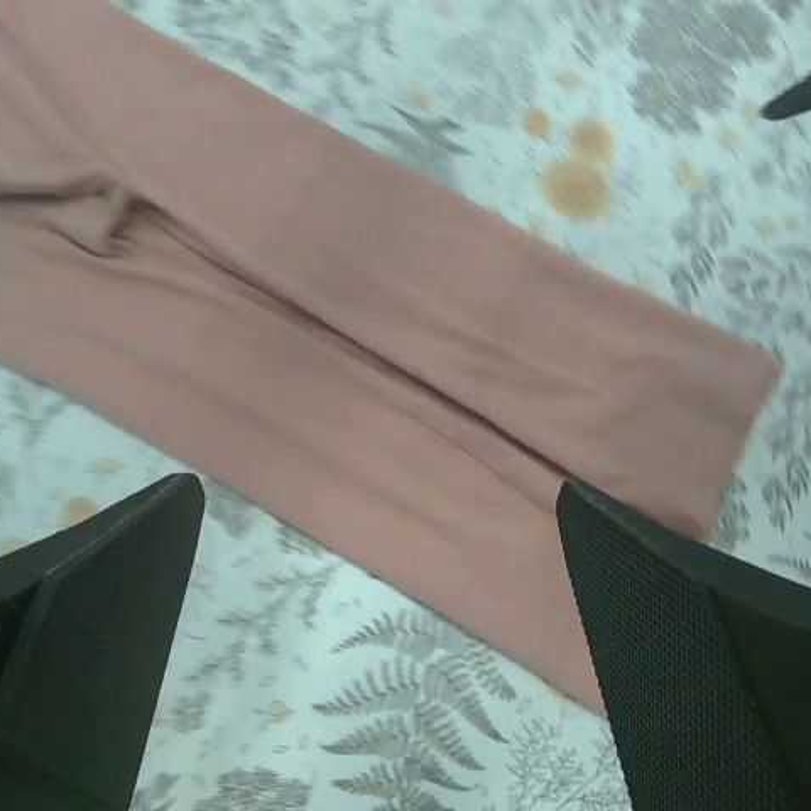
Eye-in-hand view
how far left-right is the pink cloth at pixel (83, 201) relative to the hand Left 182 millimeters.
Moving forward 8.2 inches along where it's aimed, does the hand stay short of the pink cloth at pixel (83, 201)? Yes.
